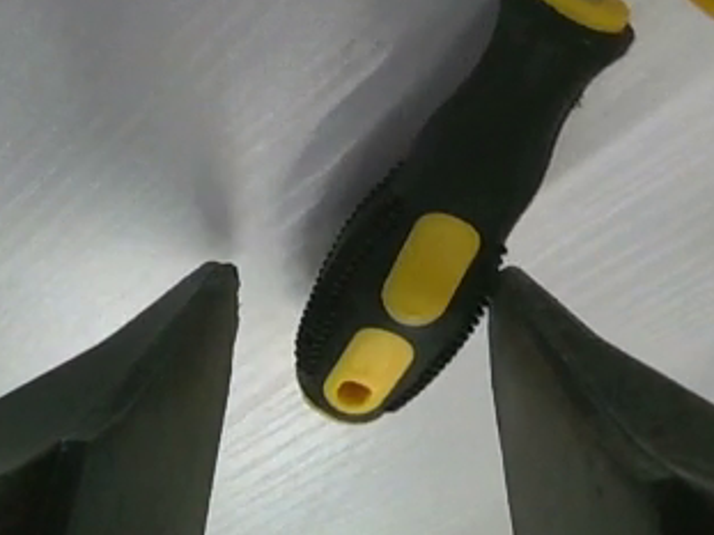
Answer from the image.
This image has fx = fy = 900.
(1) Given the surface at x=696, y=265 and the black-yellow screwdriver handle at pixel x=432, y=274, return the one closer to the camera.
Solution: the black-yellow screwdriver handle at pixel x=432, y=274
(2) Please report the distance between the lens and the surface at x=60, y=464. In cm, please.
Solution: approximately 7.4 cm
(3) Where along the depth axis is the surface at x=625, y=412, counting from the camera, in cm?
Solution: approximately 8.7 cm
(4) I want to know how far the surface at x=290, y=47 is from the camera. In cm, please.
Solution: approximately 12.3 cm
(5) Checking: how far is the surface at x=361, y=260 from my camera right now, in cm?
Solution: approximately 12.8 cm
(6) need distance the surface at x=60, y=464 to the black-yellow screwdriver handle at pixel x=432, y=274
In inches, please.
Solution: approximately 2.5 in
